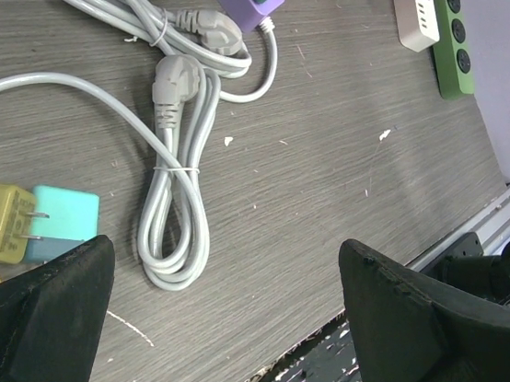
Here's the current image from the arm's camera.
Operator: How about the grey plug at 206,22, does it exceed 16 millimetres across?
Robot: yes
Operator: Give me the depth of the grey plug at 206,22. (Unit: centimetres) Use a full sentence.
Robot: The estimated depth of the grey plug at 206,22 from the camera is 30.9 centimetres.
